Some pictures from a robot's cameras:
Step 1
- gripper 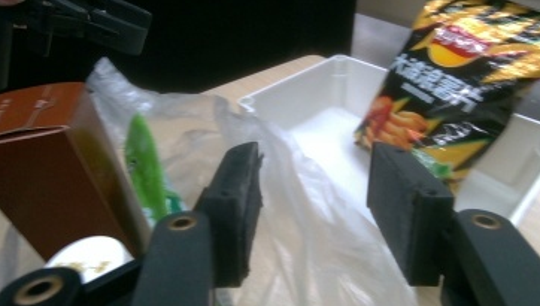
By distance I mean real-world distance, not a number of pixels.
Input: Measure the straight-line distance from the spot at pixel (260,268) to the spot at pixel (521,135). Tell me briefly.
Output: Close to 30.0cm.
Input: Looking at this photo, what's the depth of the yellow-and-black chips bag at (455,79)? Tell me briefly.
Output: 29.2cm or so.
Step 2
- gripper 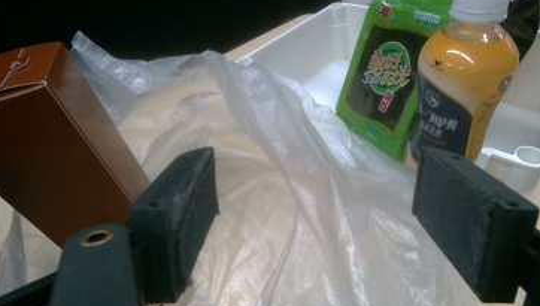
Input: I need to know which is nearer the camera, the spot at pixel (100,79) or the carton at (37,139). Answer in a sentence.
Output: That's the carton at (37,139).
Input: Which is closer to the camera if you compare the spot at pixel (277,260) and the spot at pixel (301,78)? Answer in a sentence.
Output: That's the spot at pixel (277,260).
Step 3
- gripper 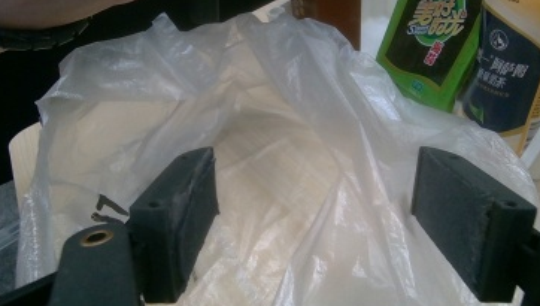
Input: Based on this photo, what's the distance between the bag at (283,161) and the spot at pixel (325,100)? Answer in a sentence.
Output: My estimate is 7.3cm.
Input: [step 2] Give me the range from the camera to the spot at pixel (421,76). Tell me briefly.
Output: About 22.0cm.
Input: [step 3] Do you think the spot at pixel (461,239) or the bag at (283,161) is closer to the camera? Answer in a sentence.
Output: The spot at pixel (461,239) is closer to the camera.
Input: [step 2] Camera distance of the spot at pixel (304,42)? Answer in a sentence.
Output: The spot at pixel (304,42) sits about 41.7cm away.
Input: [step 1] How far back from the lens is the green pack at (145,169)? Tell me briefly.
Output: Roughly 19.8cm from the viewpoint.
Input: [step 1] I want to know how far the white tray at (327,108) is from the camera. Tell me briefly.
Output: Roughly 49.3cm from the viewpoint.
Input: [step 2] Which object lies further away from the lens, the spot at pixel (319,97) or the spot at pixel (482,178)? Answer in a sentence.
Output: The farther one is the spot at pixel (319,97).
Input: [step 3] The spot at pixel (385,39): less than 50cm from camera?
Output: Yep
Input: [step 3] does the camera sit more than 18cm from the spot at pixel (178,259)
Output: Nope
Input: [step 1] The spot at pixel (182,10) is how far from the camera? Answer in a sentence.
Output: The depth is 122.1cm.
